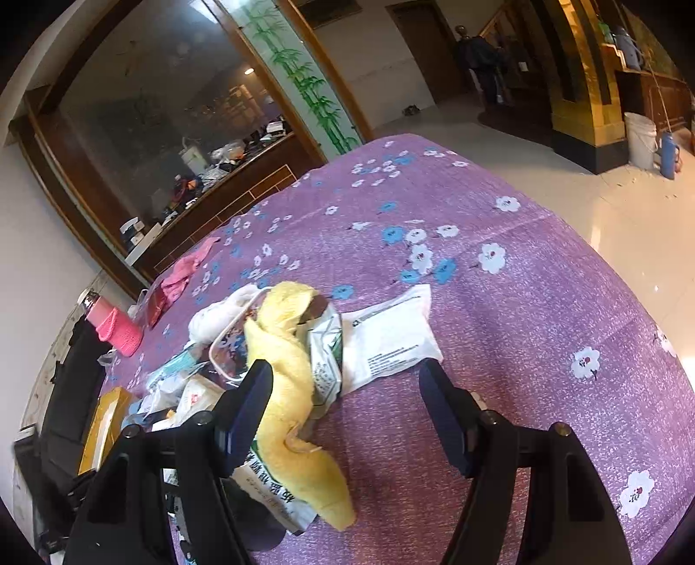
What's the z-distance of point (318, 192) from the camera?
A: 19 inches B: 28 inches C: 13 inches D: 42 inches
A

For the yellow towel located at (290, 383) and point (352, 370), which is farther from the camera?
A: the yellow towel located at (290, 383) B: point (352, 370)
B

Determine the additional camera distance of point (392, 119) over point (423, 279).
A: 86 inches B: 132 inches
B

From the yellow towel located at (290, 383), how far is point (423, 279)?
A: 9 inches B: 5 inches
B

